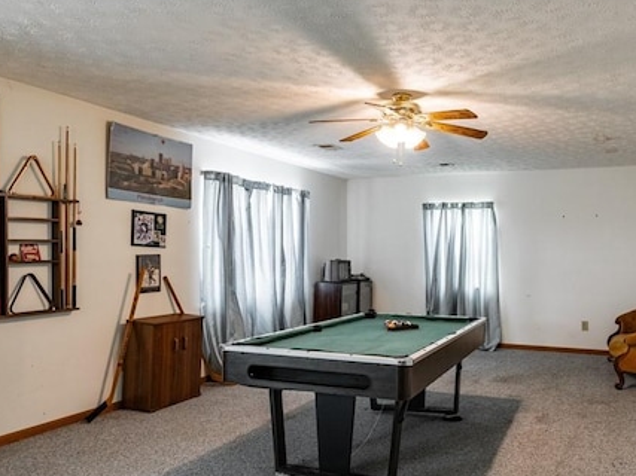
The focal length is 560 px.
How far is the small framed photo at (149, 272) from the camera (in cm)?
471.5
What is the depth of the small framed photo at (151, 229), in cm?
469.5
